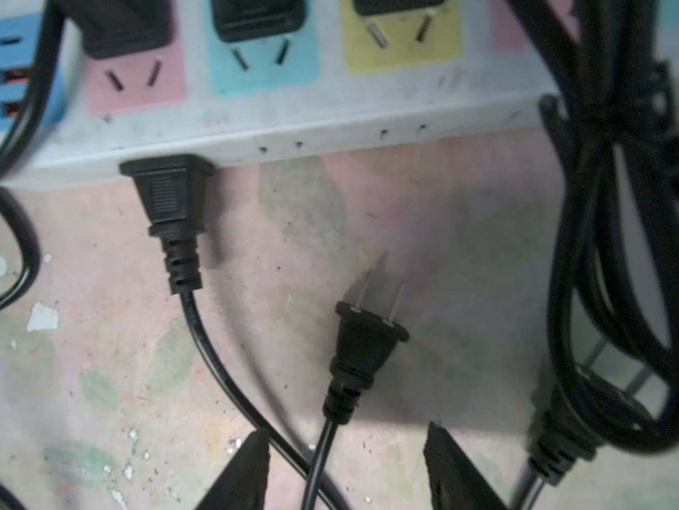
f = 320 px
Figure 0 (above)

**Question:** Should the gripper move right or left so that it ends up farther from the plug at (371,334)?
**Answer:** left

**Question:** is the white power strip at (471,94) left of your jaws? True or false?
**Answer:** false

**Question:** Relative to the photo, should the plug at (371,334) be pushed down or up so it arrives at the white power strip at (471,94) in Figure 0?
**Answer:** up

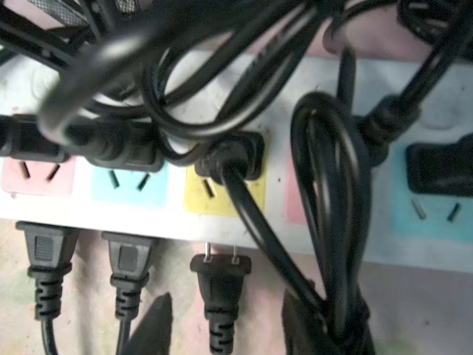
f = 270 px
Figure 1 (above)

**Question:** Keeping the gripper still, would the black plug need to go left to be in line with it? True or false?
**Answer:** false

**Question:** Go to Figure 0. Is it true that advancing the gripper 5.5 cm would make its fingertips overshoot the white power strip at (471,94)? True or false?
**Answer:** true

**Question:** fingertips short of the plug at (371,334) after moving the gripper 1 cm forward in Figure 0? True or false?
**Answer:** true

